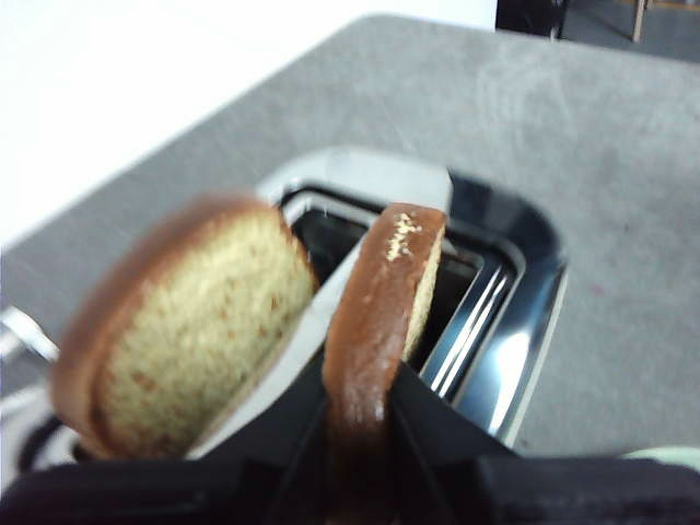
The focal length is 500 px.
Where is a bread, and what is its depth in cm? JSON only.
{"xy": [181, 330], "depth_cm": 17.0}
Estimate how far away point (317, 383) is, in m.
0.11
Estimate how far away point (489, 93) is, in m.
0.65
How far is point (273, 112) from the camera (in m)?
0.66
